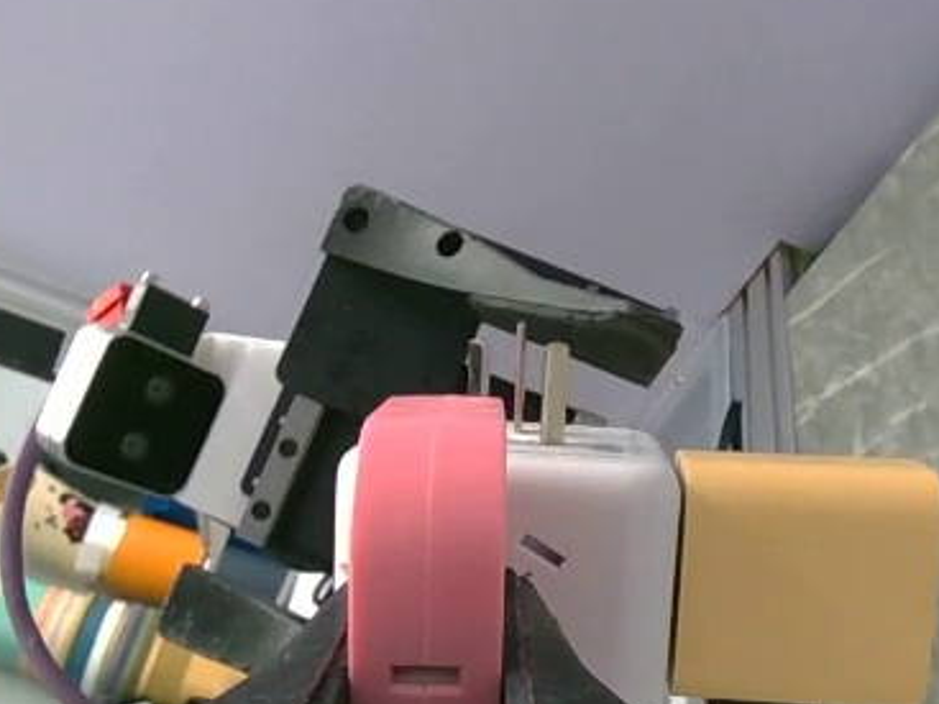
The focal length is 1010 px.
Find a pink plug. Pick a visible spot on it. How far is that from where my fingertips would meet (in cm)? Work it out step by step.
Where the fingertips would meet: at (438, 593), depth ≈ 14.9 cm
Pink plug: at (426, 628), depth ≈ 10.7 cm
Ahead = object depth - fingertip depth = 10.7 - 14.9 = -4.2 cm
Right of the fingertips ≈ 0.0 cm
Down from the fingertips ≈ -0.1 cm
Distance = √(ahead² + right² + down²) = √((-4.2)² + 0.0² + (-0.1)²) = 4.2 cm
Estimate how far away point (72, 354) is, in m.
0.296
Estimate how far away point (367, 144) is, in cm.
72.0
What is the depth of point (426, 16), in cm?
64.4
